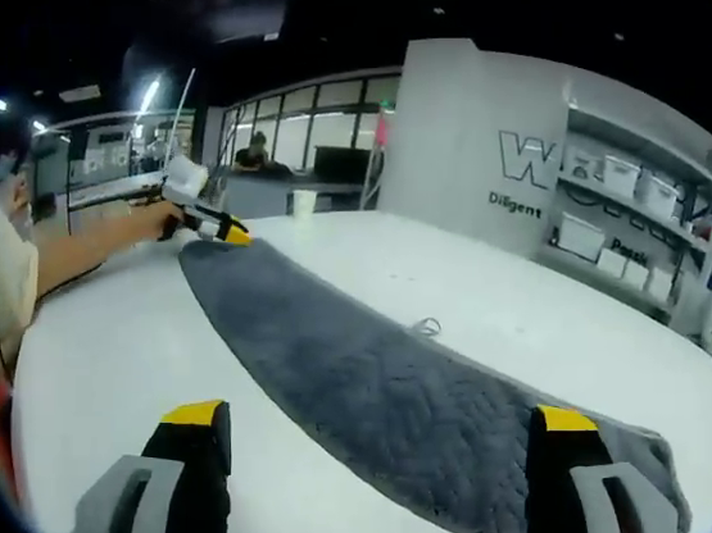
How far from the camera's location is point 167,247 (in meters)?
0.450

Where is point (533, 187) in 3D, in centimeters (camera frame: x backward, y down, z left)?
(-204.6, -76.1, -161.1)

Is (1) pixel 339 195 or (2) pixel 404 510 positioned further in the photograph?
(1) pixel 339 195

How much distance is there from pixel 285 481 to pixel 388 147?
288.7cm

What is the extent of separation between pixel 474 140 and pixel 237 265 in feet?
8.503

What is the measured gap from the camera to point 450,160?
95.55 inches

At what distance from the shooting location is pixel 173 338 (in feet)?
0.739

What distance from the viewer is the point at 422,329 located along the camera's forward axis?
0.313 metres

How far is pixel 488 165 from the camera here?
225.8cm

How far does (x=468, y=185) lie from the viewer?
7.891 ft

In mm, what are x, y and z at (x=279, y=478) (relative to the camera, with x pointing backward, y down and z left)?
(-124, 129, 50)

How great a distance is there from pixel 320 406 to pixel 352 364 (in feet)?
0.192

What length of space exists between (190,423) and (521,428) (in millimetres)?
235

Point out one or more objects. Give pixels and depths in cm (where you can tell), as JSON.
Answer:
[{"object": "long grey quilted towel", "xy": [382, 382], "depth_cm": 21.6}, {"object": "small metal clip", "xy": [427, 326], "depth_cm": 32.4}, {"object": "white table", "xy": [113, 350]}]

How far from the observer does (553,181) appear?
1.438 meters

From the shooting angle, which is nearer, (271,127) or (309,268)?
(309,268)

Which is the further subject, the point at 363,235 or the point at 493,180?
the point at 493,180

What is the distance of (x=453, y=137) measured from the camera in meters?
2.351
